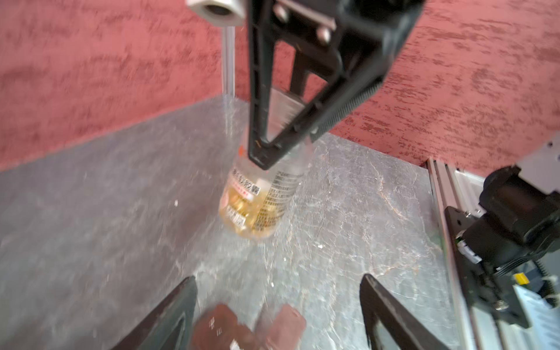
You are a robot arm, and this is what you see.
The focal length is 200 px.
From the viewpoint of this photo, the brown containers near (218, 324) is 20 centimeters away.
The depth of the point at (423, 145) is 57 centimeters.
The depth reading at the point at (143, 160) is 40 centimeters.
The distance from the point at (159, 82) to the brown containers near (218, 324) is 58 centimeters.
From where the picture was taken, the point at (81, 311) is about 21 centimeters away.
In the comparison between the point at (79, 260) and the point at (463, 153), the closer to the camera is the point at (79, 260).
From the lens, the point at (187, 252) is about 27 centimeters away.
